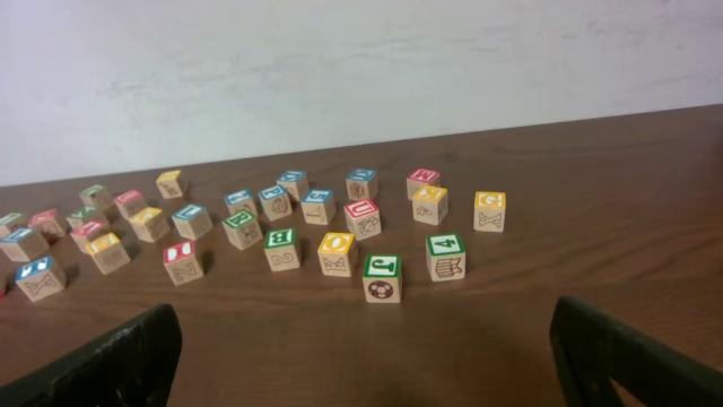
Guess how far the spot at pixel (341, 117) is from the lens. Estimated at 23.7 inches.
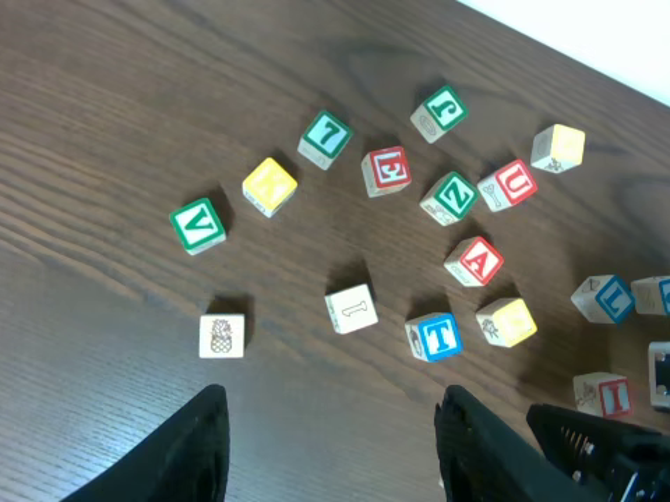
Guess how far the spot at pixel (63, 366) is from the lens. Estimated at 12.7 inches.
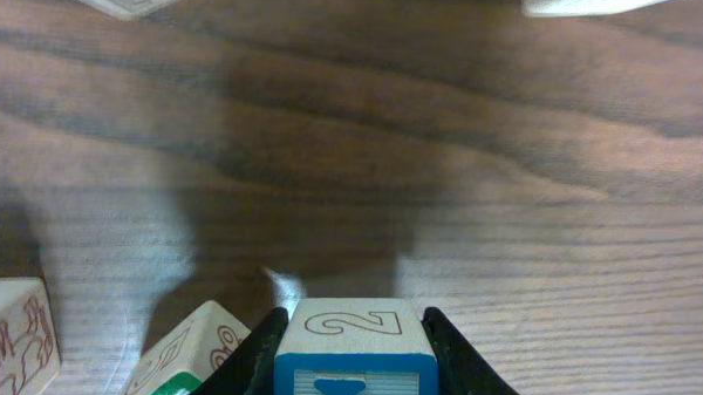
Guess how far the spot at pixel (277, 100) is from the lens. Estimated at 3.8 inches.
